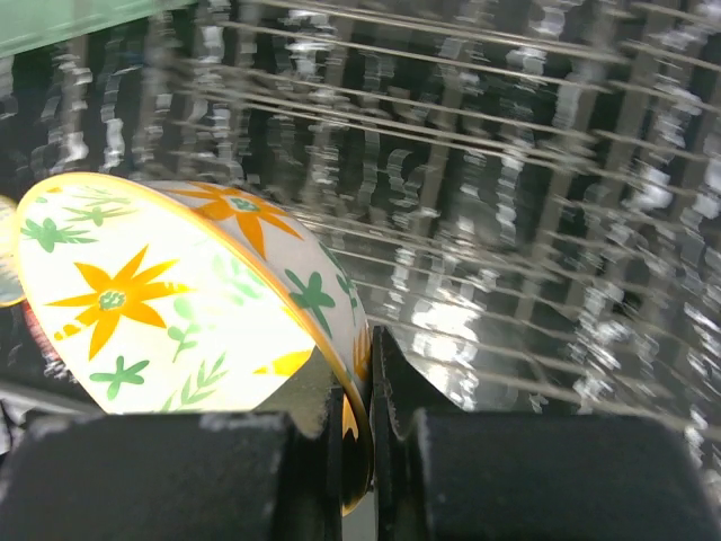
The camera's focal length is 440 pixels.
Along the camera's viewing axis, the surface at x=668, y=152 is 394 millimeters out.
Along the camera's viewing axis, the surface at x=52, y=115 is 494 millimeters out.
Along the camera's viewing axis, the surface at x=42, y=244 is 128 millimeters out.
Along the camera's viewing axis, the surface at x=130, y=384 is 162 millimeters out.
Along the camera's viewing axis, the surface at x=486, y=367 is 461 millimeters out.
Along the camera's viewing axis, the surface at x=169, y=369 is 168 millimeters out.
